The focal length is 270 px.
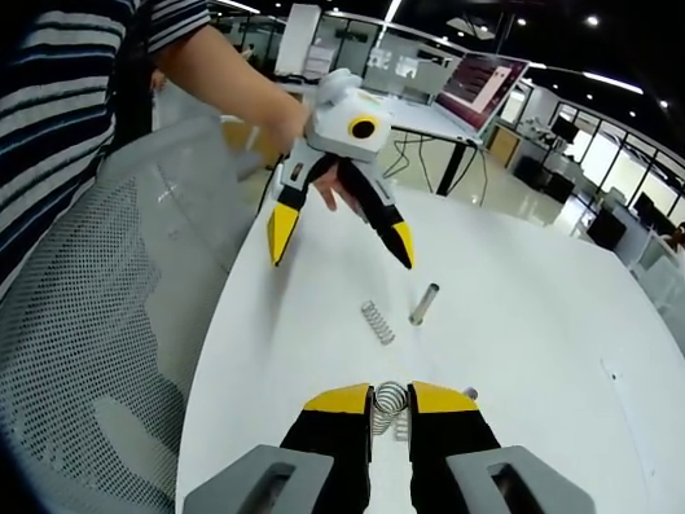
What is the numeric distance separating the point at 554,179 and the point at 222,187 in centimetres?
531.8

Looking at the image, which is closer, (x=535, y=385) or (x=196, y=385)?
(x=196, y=385)

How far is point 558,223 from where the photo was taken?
3007 millimetres

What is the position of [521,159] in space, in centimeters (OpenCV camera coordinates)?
(313.4, -180.8, 395.3)

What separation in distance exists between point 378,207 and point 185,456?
0.299m

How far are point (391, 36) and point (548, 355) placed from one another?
5.681 metres

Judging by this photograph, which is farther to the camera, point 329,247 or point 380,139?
point 329,247

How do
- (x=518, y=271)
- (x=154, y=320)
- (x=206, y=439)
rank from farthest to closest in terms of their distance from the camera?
(x=518, y=271) > (x=154, y=320) > (x=206, y=439)

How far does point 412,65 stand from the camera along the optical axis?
4.194 metres

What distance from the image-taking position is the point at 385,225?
28.2 cm

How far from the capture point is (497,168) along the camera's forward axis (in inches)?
163.49

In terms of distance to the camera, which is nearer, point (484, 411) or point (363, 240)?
point (484, 411)

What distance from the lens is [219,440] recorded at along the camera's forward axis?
168 millimetres

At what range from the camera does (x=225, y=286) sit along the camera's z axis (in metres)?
0.295

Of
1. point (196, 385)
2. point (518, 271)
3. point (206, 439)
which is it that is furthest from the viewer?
point (518, 271)

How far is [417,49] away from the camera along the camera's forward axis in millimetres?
4028

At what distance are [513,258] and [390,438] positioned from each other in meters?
0.427

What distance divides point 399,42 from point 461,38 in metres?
1.286

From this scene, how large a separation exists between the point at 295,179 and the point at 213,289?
0.574 ft

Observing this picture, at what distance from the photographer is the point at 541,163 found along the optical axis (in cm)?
380.1

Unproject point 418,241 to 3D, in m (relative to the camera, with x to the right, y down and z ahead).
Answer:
(0.124, -0.026, 0.436)

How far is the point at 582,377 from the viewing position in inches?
10.00

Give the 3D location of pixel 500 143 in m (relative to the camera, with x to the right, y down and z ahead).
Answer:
(2.815, -2.151, 4.127)
